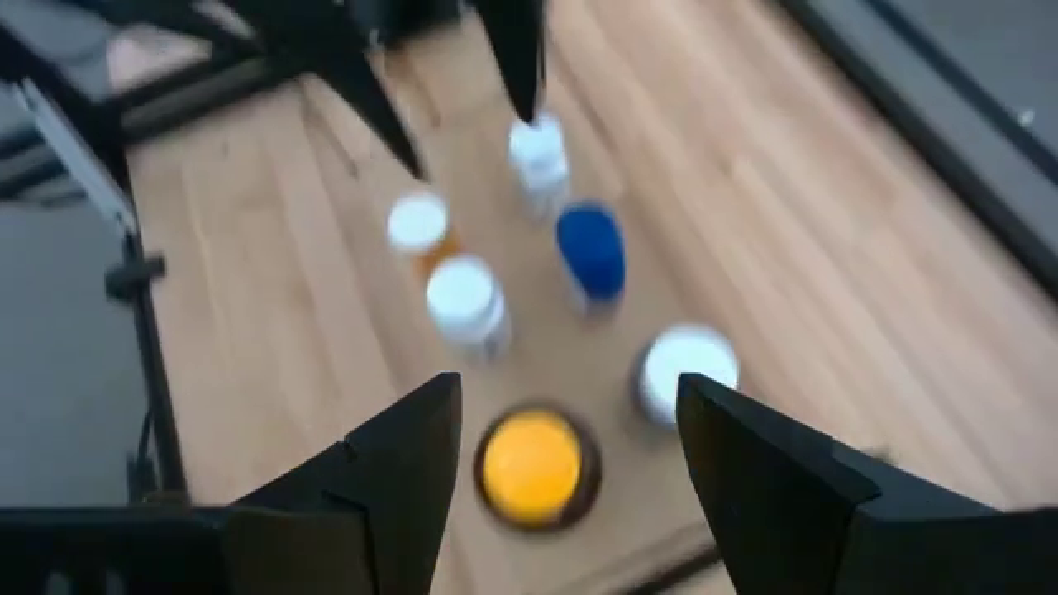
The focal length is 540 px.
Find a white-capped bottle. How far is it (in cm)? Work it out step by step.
Position in the image: (538, 159)
Opposite edges: (515, 171), (568, 160)
Span in the image = sqrt((568 - 515)**2 + (171 - 160)**2) = 54 px
Real span ~ 4.1 cm
Distance from the camera = focal length * real span / span in the image = 540 * 4.1 / 54 = 41.0 cm
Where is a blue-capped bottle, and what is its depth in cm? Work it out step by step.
Position in the image: (586, 228)
Opposite edges: (565, 264), (624, 247)
Span in the image = sqrt((624 - 565)**2 + (264 - 247)**2) = 61 px
Real span ~ 3.9 cm
Distance from the camera = focal length * real span / span in the image = 540 * 3.9 / 61 = 34.5 cm
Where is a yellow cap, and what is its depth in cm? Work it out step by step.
Position in the image: (531, 468)
Opposite edges: (530, 410), (530, 521)
Span in the image = 521 - 410 = 111 px
Real span ~ 5.2 cm
Distance from the camera = focal length * real span / span in the image = 540 * 5.2 / 111 = 25.3 cm
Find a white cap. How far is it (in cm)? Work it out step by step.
Position in the image: (691, 347)
Opposite edges: (641, 393), (727, 343)
Span in the image = sqrt((727 - 641)**2 + (393 - 343)**2) = 99 px
Real span ~ 5.4 cm
Distance from the camera = focal length * real span / span in the image = 540 * 5.4 / 99 = 29.5 cm
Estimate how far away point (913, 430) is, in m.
0.413
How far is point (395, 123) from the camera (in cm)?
20.0
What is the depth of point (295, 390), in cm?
47.5
